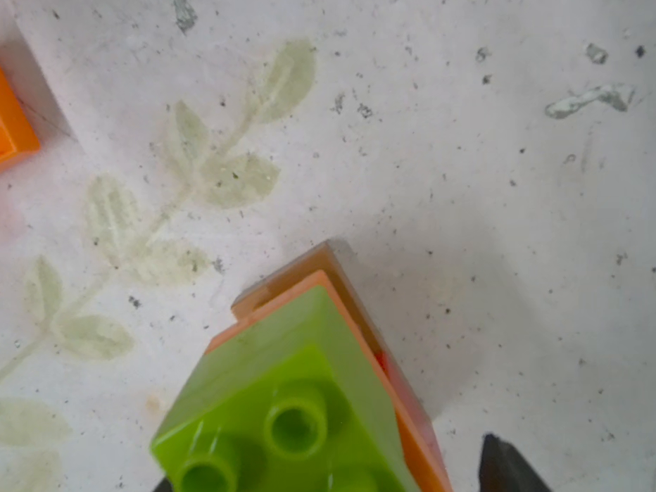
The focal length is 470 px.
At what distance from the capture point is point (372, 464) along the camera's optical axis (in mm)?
74

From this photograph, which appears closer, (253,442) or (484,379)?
(253,442)

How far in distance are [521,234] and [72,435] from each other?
154 millimetres

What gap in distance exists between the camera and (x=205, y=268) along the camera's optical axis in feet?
0.477

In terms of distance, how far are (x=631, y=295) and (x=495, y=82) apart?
7.1 cm

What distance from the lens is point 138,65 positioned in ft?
0.434

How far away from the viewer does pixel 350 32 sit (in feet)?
0.412

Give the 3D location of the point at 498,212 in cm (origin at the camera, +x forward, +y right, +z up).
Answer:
(13.4, 4.9, 0.9)

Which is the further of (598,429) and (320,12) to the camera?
(598,429)

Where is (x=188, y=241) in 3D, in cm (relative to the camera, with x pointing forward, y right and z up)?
(14.4, -4.1, 0.2)

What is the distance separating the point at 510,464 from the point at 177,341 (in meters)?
0.103

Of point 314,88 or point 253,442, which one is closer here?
point 253,442

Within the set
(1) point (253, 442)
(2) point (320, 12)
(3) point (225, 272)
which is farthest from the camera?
(3) point (225, 272)

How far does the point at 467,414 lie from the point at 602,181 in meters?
0.076

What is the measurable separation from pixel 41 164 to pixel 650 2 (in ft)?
0.576

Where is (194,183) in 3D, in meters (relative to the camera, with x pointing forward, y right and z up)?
(0.139, -0.039, 0.018)

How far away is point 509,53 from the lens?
0.406ft

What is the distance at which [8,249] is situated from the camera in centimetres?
14.9

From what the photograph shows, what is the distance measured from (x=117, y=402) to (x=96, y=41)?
0.104 metres

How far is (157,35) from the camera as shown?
13.0 cm

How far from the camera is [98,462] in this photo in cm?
16.5

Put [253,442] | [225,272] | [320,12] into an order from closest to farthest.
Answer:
[253,442]
[320,12]
[225,272]

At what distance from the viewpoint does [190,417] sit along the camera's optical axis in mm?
75
